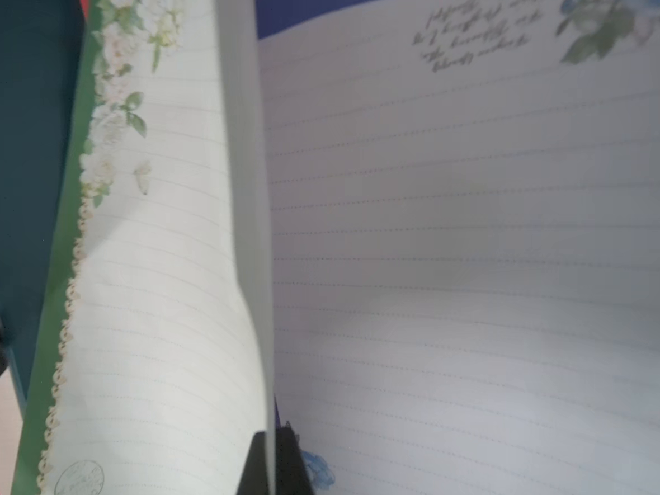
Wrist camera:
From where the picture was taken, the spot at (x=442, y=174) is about 0.12 meters away.
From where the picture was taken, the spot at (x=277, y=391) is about 0.16 meters away.
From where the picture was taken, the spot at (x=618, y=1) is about 0.09 meters away.
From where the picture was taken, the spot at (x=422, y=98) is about 0.11 meters away.
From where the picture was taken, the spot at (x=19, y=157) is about 0.12 meters away.
